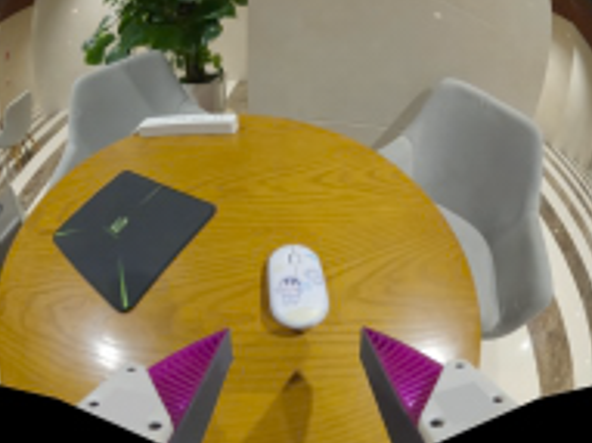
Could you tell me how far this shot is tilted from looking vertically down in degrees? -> 45 degrees
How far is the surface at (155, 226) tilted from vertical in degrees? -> 89 degrees
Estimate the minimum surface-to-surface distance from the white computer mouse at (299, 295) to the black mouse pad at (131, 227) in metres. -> 0.119 meters
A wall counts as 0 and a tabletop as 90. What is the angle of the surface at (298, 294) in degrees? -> 89 degrees
